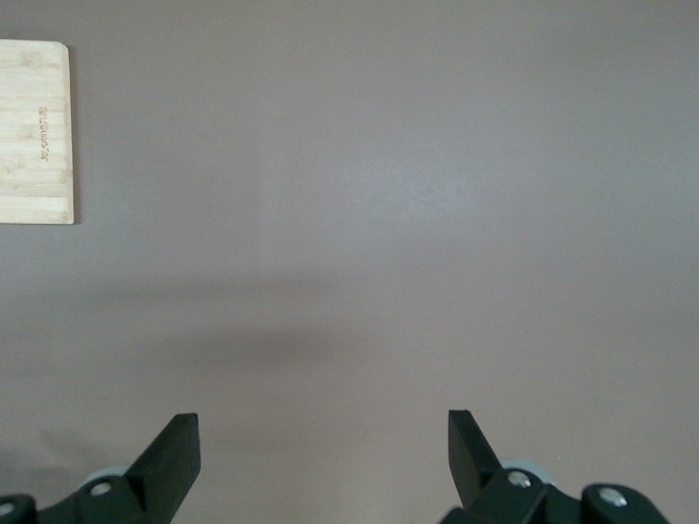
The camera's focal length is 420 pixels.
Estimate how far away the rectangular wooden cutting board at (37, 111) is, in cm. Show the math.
Physical size ≈ 23.9 cm
Endpoints: (37, 42), (37, 223)
Apparent size = 223 - 42 = 181 px
Distance from the camera = focal length · physical size / apparent size = 420 · 23.9 / 181 = 55.5 cm
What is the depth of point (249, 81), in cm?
57.2
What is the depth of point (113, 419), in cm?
61.7
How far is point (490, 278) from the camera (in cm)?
60.2
